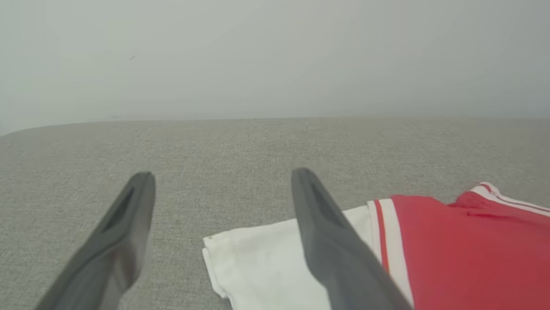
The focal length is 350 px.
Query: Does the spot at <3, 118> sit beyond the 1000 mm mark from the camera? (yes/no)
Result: No.
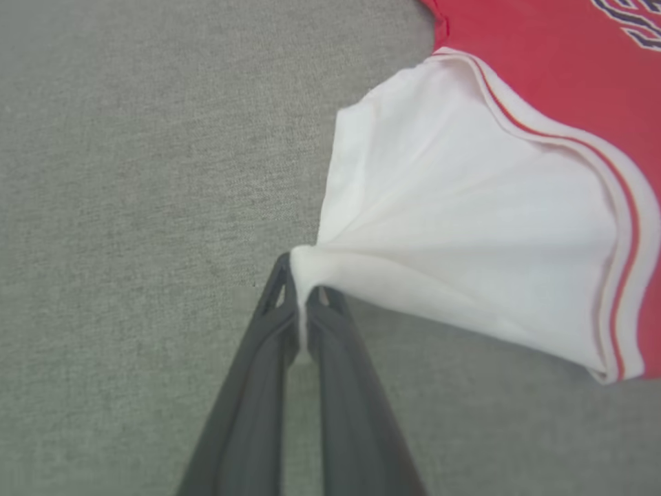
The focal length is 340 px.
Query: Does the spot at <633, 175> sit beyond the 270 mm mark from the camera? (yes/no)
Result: No.
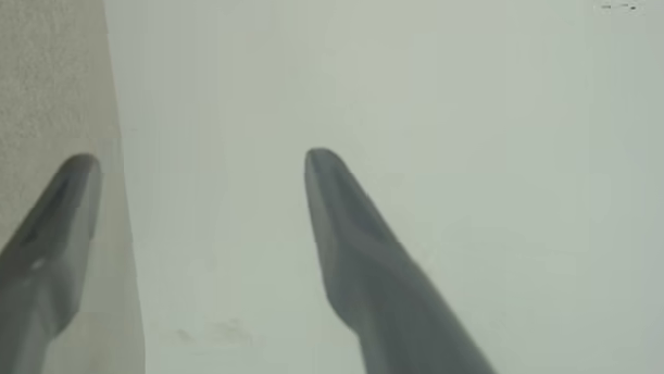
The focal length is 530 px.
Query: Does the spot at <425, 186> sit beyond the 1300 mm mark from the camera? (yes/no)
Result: No.
